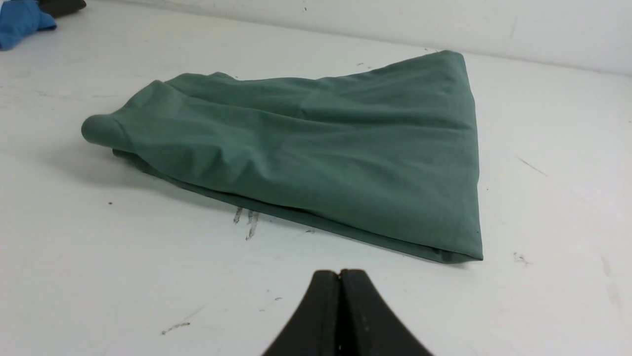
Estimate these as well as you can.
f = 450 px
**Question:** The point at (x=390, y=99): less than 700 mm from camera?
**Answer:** Yes.

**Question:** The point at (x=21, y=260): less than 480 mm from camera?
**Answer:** Yes.

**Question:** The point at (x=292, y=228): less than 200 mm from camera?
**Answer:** No.

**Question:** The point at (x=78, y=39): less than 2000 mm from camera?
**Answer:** Yes.

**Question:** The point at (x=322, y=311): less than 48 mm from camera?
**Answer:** No.

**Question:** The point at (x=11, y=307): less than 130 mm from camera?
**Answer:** No.

